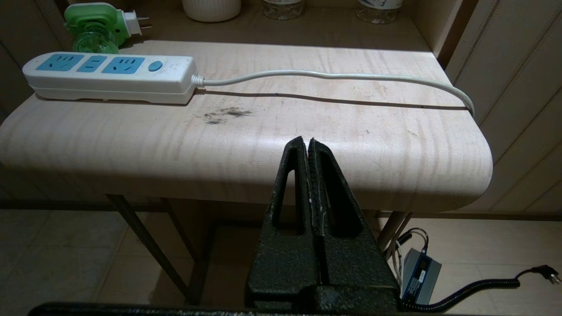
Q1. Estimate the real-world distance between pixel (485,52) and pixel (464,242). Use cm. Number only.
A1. 79.7

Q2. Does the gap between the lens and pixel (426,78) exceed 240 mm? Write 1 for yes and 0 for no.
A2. 1

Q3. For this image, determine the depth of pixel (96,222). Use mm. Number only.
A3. 1182

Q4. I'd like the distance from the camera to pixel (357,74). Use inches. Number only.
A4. 12.4

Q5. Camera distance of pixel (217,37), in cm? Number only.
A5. 40.2

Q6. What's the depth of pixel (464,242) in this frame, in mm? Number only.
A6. 1098

